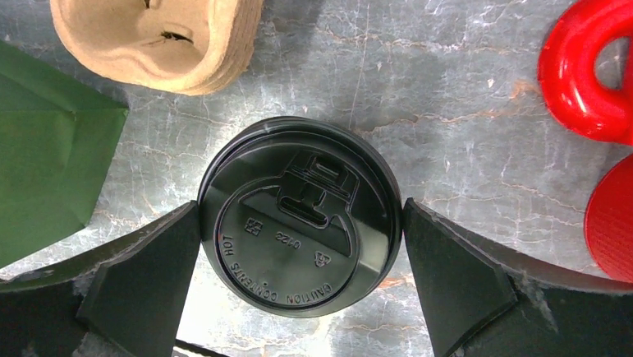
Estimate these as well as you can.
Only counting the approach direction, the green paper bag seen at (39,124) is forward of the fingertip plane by 6.2 cm.
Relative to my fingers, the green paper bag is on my left.
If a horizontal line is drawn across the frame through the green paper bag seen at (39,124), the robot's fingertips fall below it.
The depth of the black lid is 13.7 cm.
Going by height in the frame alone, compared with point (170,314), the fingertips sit higher.
